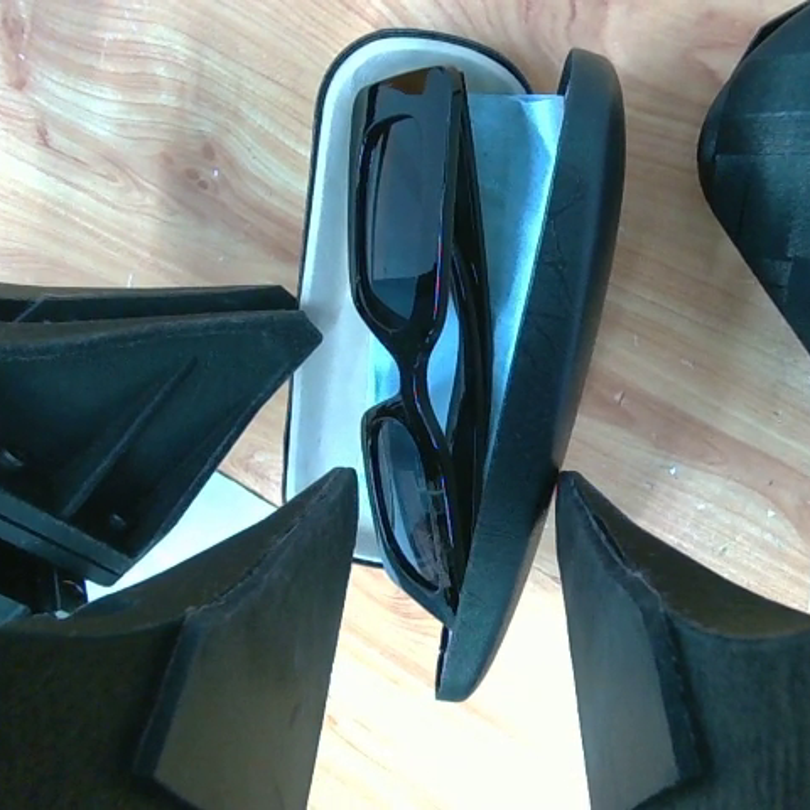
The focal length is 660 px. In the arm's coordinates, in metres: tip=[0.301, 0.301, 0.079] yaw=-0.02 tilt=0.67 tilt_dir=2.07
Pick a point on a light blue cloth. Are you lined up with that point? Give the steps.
Light blue cloth: pixel (515, 127)
Where the gripper would land if lowered straight down: (482, 460)
Gap right in the image ≈ 0.006 m
Gap up in the image ≈ 0.077 m
Image right, in the arm's axes = (cos(yaw), sin(yaw)) = (cos(-0.02), sin(-0.02)) = (1.000, -0.020)
Image up, in the arm's axes = (-sin(yaw), cos(yaw)) = (0.020, 1.000)
Move = gap right × image right + gap up × image up = 0.006 × (1.000, -0.020) + 0.077 × (0.020, 1.000) = (0.008, 0.077) m
New position = tip + move = (0.301, 0.301) + (0.008, 0.077) = (0.309, 0.378) m
Length of the move = √(0.008² + 0.077²) = 0.077 m
Lined up (within 0.02 m)? 0.077 ≥ 0.02, so no
